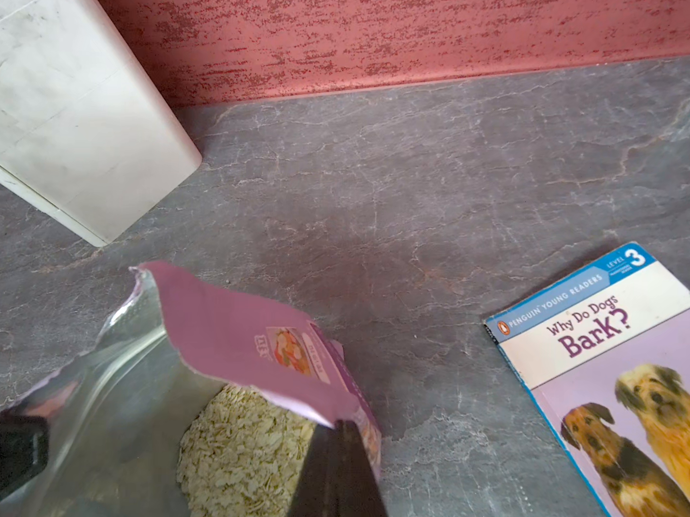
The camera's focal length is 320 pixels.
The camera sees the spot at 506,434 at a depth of 273 mm.
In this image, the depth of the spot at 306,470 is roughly 75 mm.
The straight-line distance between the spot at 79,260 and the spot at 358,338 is 404 mm.
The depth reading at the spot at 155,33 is 489 mm.
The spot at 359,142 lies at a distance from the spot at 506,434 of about 357 mm.
